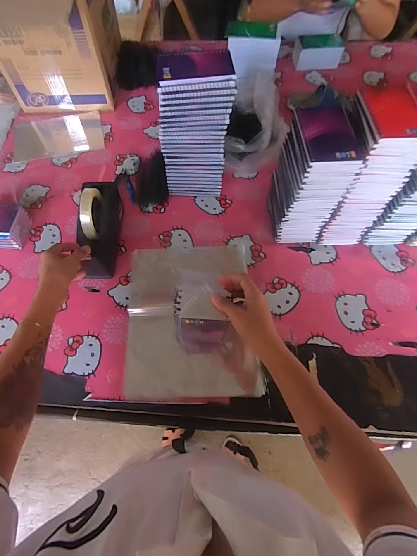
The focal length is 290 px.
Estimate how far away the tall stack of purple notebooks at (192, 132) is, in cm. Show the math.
Opposite edges: (196, 50), (196, 197)
Actual span ≈ 32.0 cm
Span in the image = 197 − 50 = 147 px
Depth = focal length × actual span / span in the image = 290 × 32.0 / 147 = 63.1 cm
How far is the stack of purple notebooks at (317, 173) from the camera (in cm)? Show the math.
Opposite edges: (339, 102), (292, 243)
Actual span ≈ 30.1 cm
Span in the image = √((339 − 292)² + (243 − 102)²) = 149 px
Depth = focal length × actual span / span in the image = 290 × 30.1 / 149 = 58.6 cm
